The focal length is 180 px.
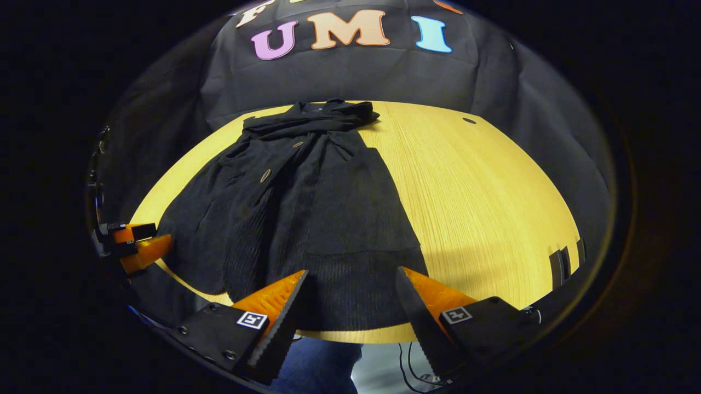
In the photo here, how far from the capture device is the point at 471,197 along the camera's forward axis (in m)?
0.208

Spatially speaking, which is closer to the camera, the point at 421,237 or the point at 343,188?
the point at 421,237

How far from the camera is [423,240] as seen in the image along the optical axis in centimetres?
17.3

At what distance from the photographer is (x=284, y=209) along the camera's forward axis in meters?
0.210

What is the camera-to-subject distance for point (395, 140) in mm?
328

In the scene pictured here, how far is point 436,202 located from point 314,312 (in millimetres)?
197

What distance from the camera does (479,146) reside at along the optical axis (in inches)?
12.57

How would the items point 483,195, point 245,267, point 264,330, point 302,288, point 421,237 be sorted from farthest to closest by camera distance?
point 483,195
point 421,237
point 245,267
point 302,288
point 264,330

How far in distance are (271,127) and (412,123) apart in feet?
1.187

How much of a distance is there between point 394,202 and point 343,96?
79.8 cm

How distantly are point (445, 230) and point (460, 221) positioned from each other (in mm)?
29

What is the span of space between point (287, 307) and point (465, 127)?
0.641 meters

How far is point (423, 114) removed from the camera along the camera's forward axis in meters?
0.475

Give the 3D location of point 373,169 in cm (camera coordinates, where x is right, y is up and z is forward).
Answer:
(3.8, 7.1, 24.9)

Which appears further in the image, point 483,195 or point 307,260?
point 483,195

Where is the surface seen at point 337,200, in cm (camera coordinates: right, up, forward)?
(-1.1, 1.9, 21.9)

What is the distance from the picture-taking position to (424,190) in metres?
0.223

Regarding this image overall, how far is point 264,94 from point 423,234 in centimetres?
106.8

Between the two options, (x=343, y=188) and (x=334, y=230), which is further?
(x=343, y=188)

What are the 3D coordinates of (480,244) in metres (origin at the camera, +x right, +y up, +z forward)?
(0.151, -0.039, 0.160)

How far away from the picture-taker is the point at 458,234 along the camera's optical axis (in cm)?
17.3

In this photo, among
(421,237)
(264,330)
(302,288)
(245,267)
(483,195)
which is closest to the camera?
(264,330)

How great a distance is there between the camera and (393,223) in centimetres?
18.8
